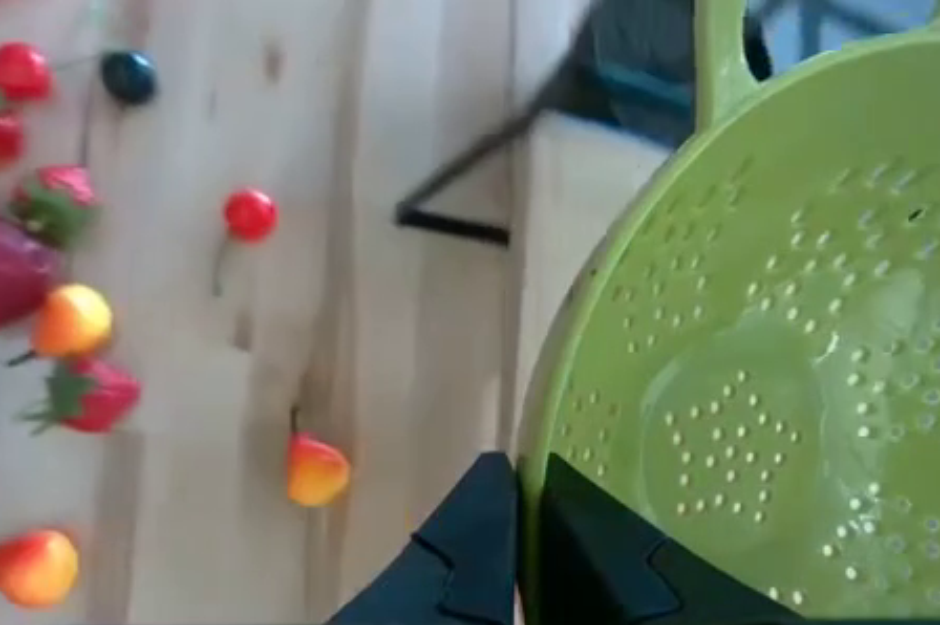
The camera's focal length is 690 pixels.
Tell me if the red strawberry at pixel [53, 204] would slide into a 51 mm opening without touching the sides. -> Yep.
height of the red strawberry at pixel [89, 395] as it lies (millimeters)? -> The red strawberry at pixel [89, 395] stands 31 mm high.
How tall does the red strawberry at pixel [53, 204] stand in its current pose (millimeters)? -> As it sits, the red strawberry at pixel [53, 204] is 31 mm tall.
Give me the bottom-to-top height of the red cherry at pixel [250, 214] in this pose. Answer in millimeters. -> In this pose, the height of the red cherry at pixel [250, 214] is 17 mm.
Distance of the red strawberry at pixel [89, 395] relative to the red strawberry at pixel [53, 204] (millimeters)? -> The distance from the red strawberry at pixel [53, 204] to the red strawberry at pixel [89, 395] is 83 mm.
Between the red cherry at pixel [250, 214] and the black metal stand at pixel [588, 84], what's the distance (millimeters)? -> Straight-line distance, the red cherry at pixel [250, 214] to the black metal stand at pixel [588, 84]: 180 mm.
